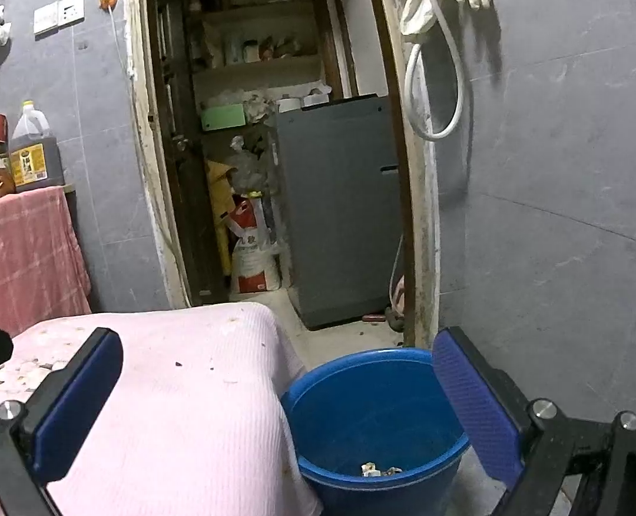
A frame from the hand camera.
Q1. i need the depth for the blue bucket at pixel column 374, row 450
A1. Approximately 58.4 cm.

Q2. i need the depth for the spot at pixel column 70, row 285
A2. Approximately 72.0 cm.

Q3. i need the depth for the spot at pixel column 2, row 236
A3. Approximately 47.7 cm.

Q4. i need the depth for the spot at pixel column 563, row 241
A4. Approximately 59.9 cm.

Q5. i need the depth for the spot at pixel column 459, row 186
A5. Approximately 95.2 cm.

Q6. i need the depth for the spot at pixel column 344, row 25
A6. Approximately 170.9 cm.

